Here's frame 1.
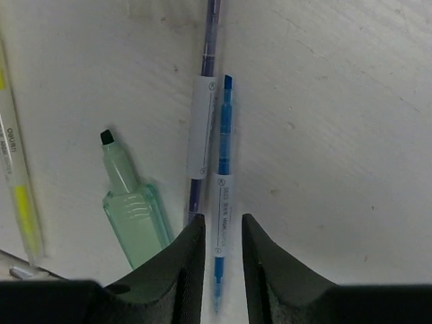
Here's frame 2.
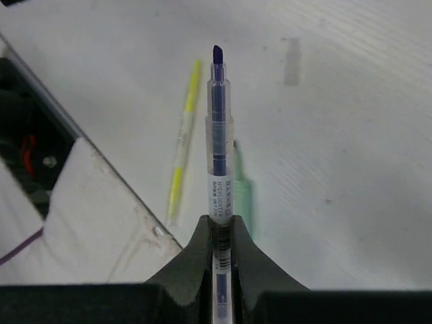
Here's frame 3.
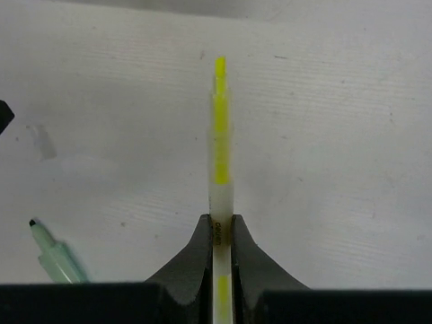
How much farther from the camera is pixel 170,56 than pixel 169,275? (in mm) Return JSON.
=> {"value_mm": 208}
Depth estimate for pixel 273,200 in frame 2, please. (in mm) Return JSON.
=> {"value_mm": 261}
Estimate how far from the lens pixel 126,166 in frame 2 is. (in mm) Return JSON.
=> {"value_mm": 346}
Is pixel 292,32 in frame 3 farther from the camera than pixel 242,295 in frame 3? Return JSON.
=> {"value": true}
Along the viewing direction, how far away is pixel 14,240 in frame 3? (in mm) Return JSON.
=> {"value_mm": 333}
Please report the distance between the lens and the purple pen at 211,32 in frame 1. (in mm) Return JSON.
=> {"value_mm": 146}
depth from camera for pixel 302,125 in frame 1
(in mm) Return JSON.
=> {"value_mm": 160}
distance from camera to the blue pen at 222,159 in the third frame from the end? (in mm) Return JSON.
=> {"value_mm": 166}
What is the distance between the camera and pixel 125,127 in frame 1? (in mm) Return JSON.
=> {"value_mm": 168}
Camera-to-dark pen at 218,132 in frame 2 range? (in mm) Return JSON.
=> {"value_mm": 126}
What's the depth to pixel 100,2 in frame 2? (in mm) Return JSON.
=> {"value_mm": 380}
